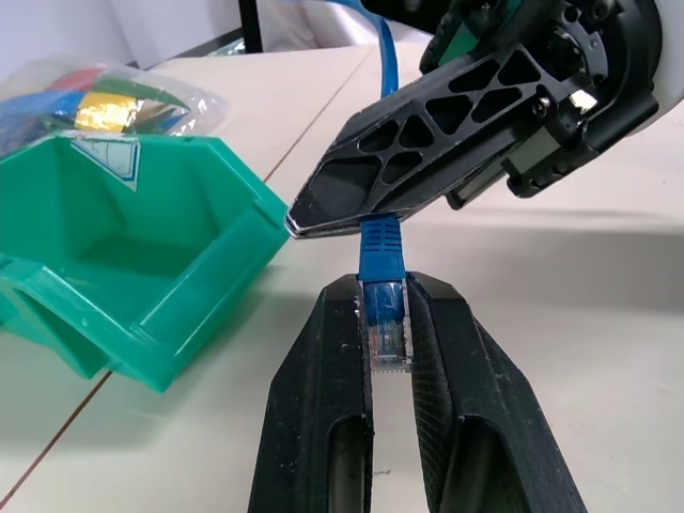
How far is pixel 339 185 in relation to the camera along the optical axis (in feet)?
0.332

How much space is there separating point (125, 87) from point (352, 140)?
1.235ft

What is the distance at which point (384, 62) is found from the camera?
13.9cm

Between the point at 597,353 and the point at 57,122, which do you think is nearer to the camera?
the point at 597,353

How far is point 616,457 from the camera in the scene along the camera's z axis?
144mm

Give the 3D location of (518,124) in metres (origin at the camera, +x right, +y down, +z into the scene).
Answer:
(0.046, -0.035, 0.110)

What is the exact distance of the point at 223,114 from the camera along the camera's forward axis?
45.5 centimetres

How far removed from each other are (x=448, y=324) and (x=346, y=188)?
4.4 cm

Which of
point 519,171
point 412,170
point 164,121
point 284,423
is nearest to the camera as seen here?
point 284,423

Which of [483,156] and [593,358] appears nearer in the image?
[483,156]

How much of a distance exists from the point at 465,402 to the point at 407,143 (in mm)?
66

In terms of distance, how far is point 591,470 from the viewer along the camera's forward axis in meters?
0.142

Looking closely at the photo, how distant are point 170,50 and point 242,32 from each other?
219mm

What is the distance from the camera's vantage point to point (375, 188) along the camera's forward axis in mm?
100

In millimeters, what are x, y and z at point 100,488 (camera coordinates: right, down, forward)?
(-92, 88, 158)

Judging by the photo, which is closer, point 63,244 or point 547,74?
point 547,74

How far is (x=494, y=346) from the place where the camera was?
2.79 inches

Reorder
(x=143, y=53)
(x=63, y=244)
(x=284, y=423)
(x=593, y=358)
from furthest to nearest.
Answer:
(x=143, y=53) → (x=63, y=244) → (x=593, y=358) → (x=284, y=423)

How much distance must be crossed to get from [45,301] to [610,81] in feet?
0.635

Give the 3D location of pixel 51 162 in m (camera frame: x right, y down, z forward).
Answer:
(-0.182, -0.060, 0.262)

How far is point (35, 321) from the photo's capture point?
0.165 meters

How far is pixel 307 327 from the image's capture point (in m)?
0.076
